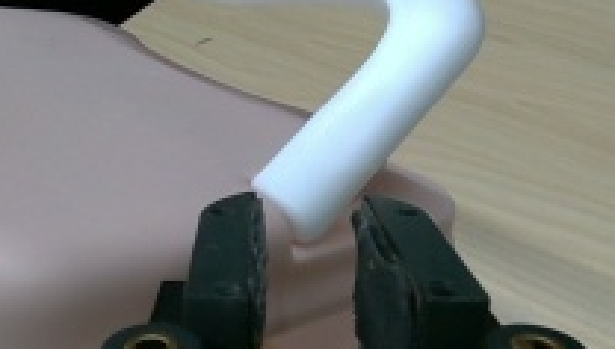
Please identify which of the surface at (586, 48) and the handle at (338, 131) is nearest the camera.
The handle at (338, 131)
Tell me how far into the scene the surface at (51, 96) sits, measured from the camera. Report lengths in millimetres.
199mm
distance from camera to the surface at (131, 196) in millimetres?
150mm
